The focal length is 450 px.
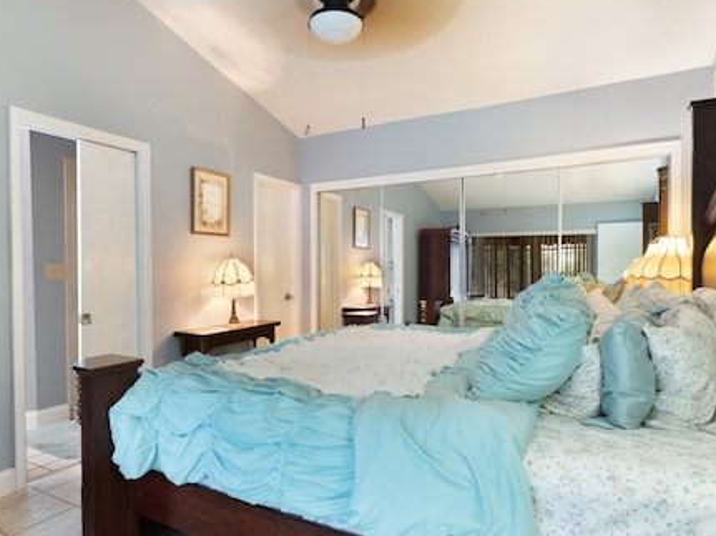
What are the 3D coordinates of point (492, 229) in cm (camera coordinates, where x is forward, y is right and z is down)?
(417, 123, -34)

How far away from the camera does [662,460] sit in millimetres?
1112

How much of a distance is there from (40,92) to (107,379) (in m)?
2.06

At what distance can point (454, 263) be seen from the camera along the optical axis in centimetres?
436

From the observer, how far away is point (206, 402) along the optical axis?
5.09 ft

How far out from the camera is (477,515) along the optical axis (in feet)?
3.69

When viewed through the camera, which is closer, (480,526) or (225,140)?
(480,526)

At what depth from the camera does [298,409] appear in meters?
1.44

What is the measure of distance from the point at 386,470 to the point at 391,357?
113 centimetres

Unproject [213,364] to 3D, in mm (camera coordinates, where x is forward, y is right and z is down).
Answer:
(2090, -687, 460)

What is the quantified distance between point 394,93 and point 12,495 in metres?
3.93

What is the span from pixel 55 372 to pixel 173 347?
1042mm

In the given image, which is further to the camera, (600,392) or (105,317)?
(105,317)

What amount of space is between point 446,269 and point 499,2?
7.57 feet

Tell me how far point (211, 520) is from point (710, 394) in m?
1.63

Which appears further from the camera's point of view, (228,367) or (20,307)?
(20,307)

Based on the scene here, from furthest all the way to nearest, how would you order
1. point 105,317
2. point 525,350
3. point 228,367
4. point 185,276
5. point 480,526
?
point 185,276 → point 105,317 → point 228,367 → point 525,350 → point 480,526

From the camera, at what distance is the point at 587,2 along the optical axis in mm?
2799

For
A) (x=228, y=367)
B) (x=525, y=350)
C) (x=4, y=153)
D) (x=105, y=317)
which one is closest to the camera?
(x=525, y=350)

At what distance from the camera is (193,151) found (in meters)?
3.75

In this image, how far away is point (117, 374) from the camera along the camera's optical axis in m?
1.68

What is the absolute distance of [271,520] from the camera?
4.70 ft

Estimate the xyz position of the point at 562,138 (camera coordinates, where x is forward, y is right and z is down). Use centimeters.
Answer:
(374, 167, -106)
